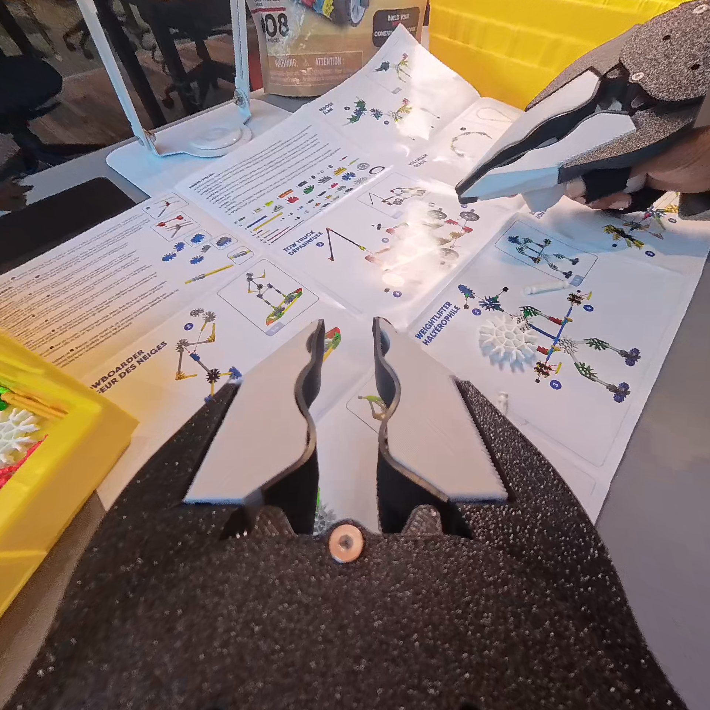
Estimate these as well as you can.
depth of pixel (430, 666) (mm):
40
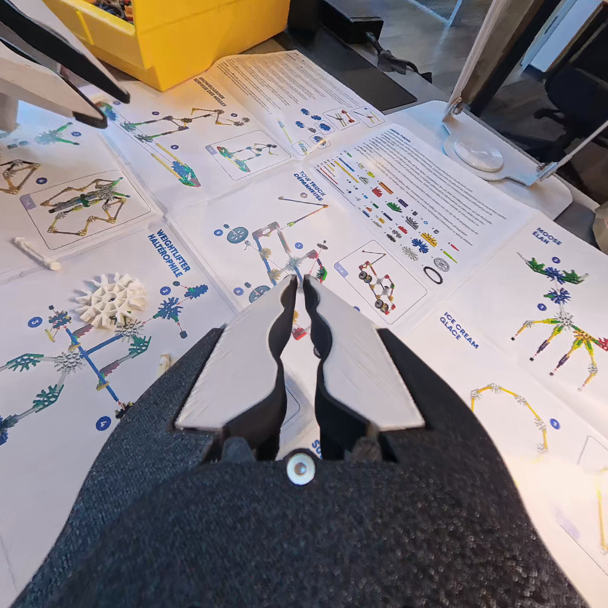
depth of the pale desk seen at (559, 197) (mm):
307
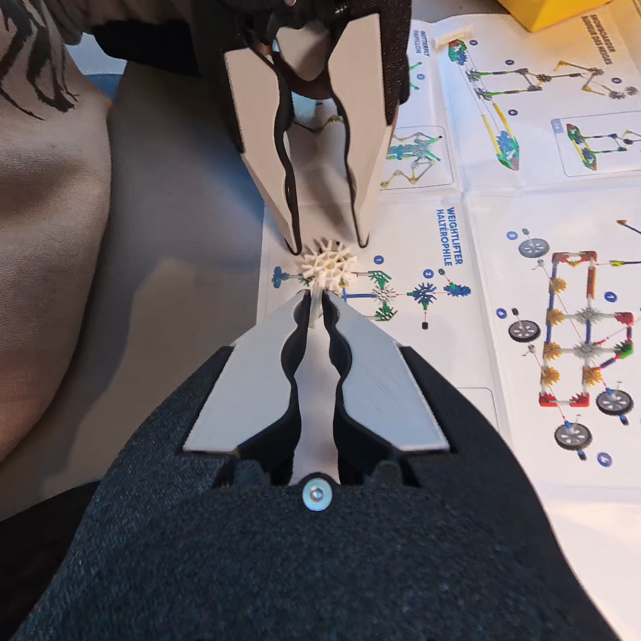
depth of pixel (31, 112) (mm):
173
